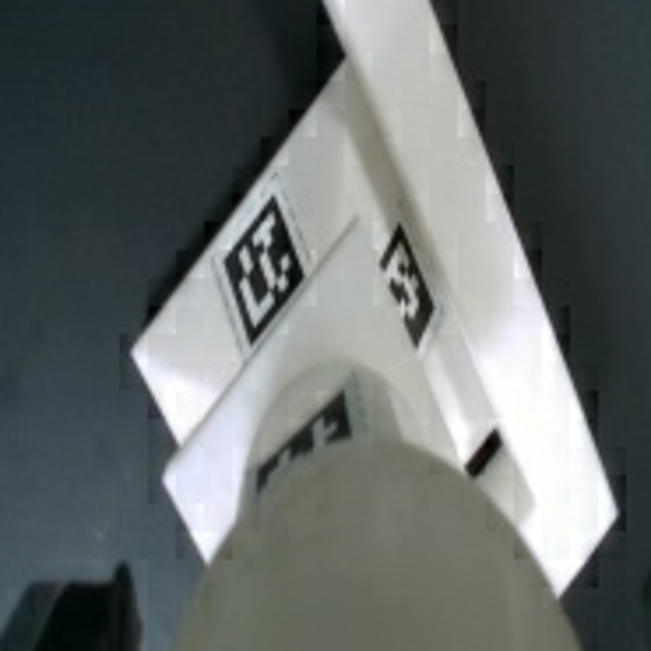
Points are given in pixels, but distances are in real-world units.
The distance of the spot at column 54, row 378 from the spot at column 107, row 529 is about 34 mm.
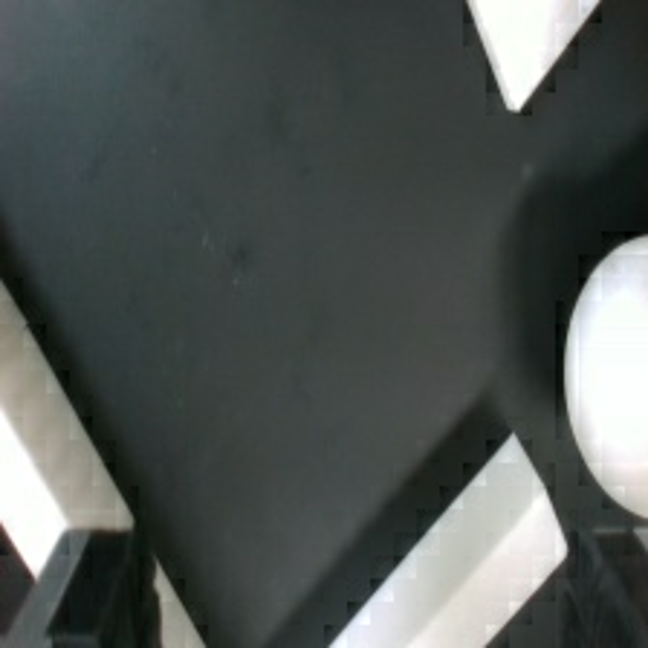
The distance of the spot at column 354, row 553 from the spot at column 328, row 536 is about 13 mm.
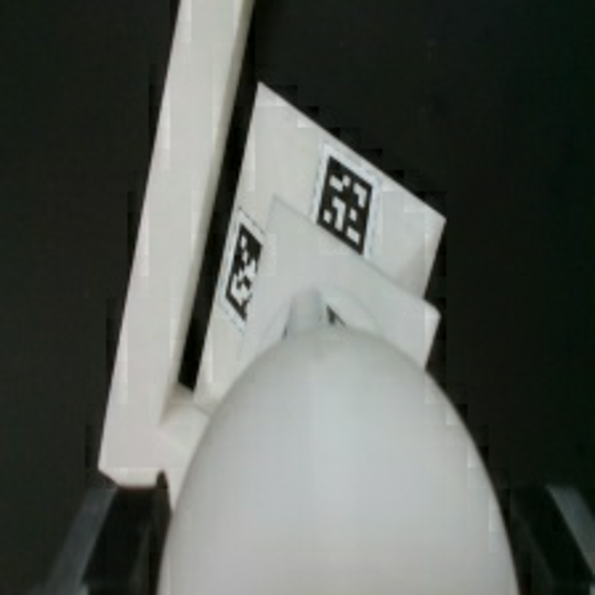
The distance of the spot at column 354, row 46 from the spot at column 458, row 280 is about 76 mm.
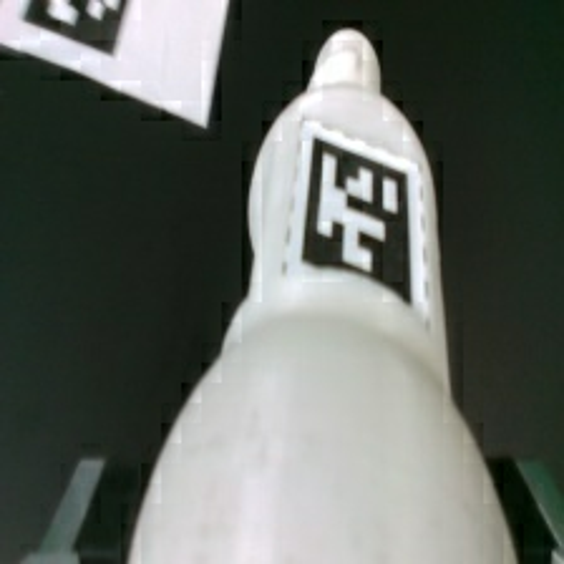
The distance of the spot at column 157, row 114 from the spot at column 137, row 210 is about 32 mm.
